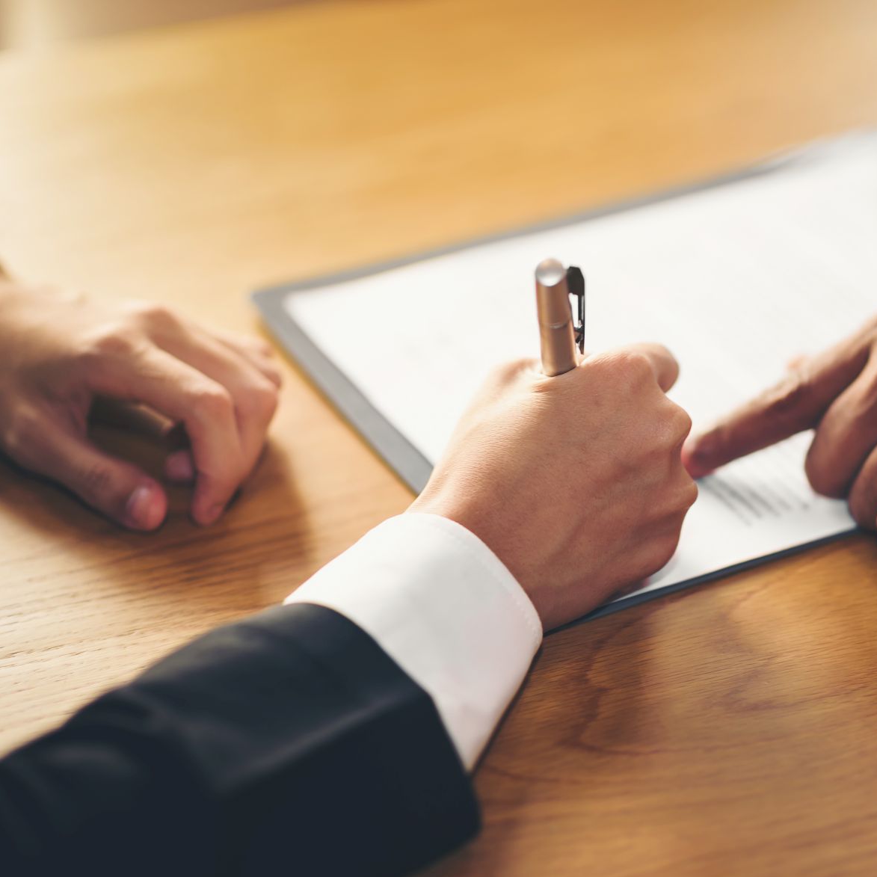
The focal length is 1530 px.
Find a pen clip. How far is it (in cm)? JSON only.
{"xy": [582, 303], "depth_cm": 52.7}
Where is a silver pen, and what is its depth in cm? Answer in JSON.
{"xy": [560, 316], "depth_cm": 50.9}
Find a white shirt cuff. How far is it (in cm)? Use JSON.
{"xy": [437, 618], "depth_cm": 48.6}
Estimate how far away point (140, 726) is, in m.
0.446
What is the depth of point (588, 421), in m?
0.526
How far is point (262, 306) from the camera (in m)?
0.660
